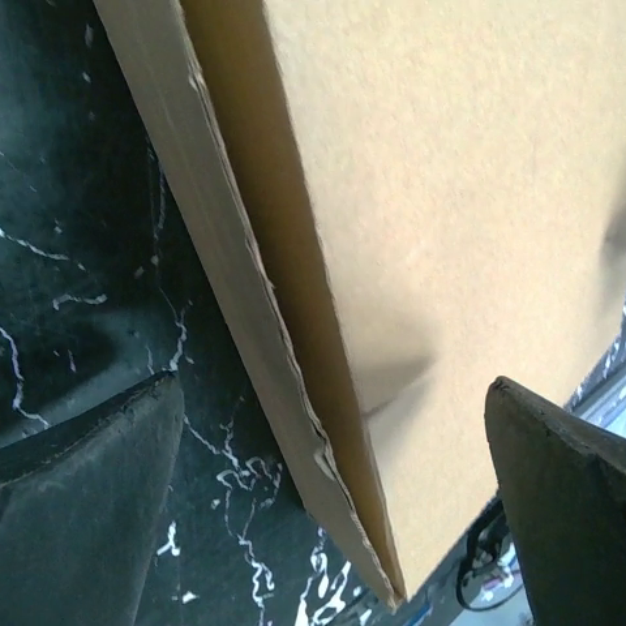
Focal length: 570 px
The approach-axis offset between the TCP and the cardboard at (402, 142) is eighteen millimetres.
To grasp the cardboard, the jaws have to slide right.
